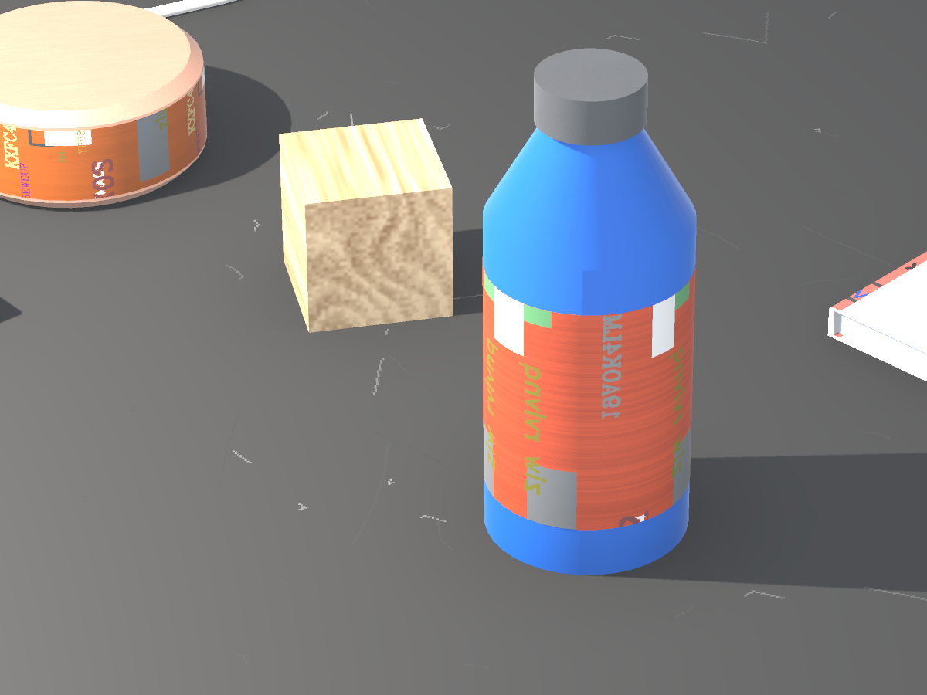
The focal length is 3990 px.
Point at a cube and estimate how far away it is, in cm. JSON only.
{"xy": [367, 225], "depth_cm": 119.1}
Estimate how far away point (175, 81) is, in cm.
127.1
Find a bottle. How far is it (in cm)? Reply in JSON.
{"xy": [588, 329], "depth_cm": 105.5}
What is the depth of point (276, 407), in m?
1.170
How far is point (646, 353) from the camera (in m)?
1.063
